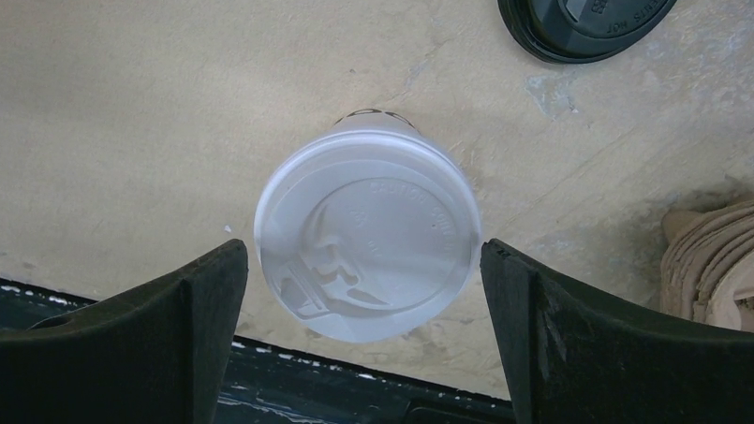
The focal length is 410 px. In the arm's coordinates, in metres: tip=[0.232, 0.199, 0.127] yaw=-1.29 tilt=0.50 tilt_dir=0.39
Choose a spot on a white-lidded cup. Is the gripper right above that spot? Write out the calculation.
White-lidded cup: at (367, 227)
Where the gripper would land: (364, 245)
Offset right in the picture ≈ 0.001 m
Offset up in the picture ≈ 0.007 m
Picture right, in the arm's axes = (cos(yaw), sin(yaw)) = (cos(-1.29), sin(-1.29)) = (0.277, -0.961)
Picture up, in the arm's axes = (-sin(yaw), cos(yaw)) = (0.961, 0.277)
Move = offset right * picture right + offset up * picture up = 0.001 * (0.277, -0.961) + 0.007 * (0.961, 0.277) = (0.007, 0.001) m
Goal = tip + move = (0.232, 0.199) + (0.007, 0.001) = (0.239, 0.200) m
Length of the move = sqrt(0.007^2 + 0.001^2) = 0.007 m
Lined up (within 0.02 m)? 0.007 < 0.02, so yes
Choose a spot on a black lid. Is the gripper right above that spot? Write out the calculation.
Black lid: at (577, 16)
Where the gripper would land: (364, 245)
Offset right in the picture ≈ 0.100 m
Offset up in the picture ≈ 0.081 m
Picture right, in the arm's axes = (cos(yaw), sin(yaw)) = (cos(-1.29), sin(-1.29)) = (0.277, -0.961)
Picture up, in the arm's axes = (-sin(yaw), cos(yaw)) = (0.961, 0.277)
Move = offset right * picture right + offset up * picture up = 0.100 * (0.277, -0.961) + 0.081 * (0.961, 0.277) = (0.106, -0.074) m
Goal = tip + move = (0.232, 0.199) + (0.106, -0.074) = (0.338, 0.125) m
Length of the move = sqrt(0.106^2 + (-0.074)^2) = 0.129 m
Lined up (within 0.02 m)? 0.129 >= 0.02, so no
